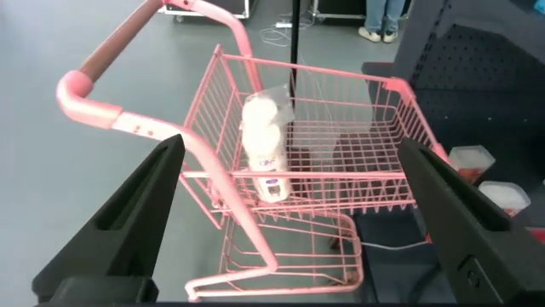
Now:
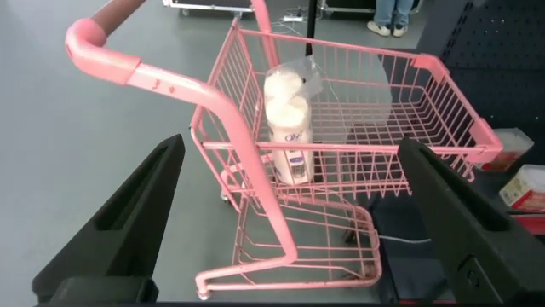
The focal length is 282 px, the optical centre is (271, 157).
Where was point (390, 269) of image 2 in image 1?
[371, 274]
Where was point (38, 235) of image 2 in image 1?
[35, 244]
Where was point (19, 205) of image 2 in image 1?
[16, 214]
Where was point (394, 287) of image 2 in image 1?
[375, 293]
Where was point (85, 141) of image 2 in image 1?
[80, 151]
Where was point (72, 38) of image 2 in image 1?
[63, 90]
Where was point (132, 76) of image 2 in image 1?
[115, 122]
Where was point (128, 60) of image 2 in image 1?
[110, 110]
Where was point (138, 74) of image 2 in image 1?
[120, 121]
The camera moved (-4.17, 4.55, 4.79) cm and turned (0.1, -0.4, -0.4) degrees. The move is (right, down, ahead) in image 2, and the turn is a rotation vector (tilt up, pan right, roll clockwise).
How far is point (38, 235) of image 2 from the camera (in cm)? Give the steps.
Match in image 1: (35, 244)
Lens distortion: small
Corrected for the turn = (35, 244) rotated by (-0.1, 0.4, 0.4) degrees = (38, 242)
Disparity in y = 242 - 235 = 7 px, too small to triangulate
Depth ≈ 118.3 cm
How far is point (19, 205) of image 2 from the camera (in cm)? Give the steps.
Match in image 1: (16, 214)
Lens distortion: small
Corrected for the turn = (16, 214) rotated by (-0.1, 0.4, 0.4) degrees = (19, 212)
Disparity in y = 212 - 205 = 7 px, too small to triangulate
Depth ≈ 128.2 cm
